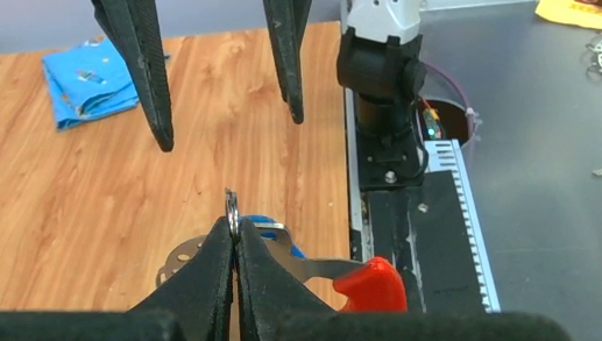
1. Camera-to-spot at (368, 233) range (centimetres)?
Approx. 55.4 cm.
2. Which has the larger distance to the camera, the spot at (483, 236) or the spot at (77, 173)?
The spot at (77, 173).
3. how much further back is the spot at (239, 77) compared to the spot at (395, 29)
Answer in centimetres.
Approx. 24.5 cm.
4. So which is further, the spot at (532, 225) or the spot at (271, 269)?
The spot at (532, 225).
